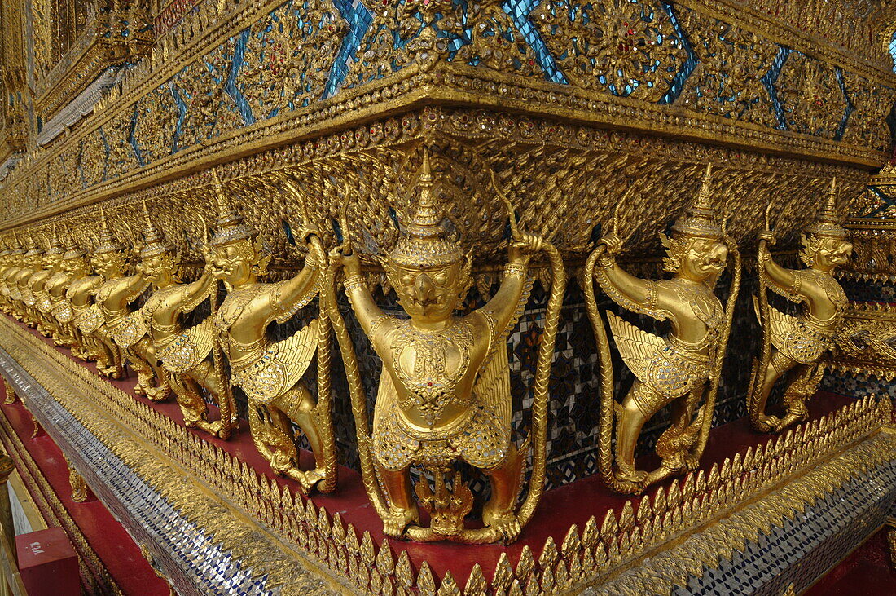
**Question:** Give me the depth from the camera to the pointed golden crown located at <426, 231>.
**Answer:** about 4.7 ft

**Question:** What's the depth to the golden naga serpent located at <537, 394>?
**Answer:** about 5.7 ft

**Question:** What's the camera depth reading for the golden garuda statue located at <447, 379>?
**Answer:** about 4.8 ft

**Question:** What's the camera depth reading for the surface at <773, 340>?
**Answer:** about 8.2 ft

